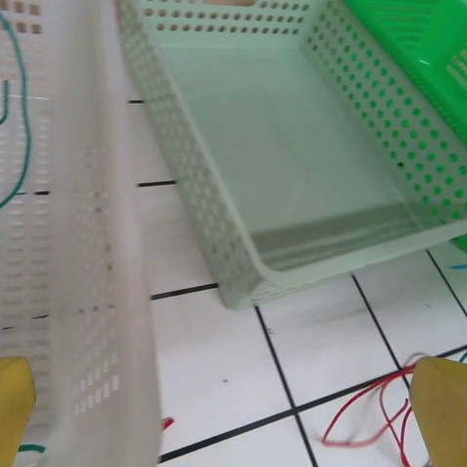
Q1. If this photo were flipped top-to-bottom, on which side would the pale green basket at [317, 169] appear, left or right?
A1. right

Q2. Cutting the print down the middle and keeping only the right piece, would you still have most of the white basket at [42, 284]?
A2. no

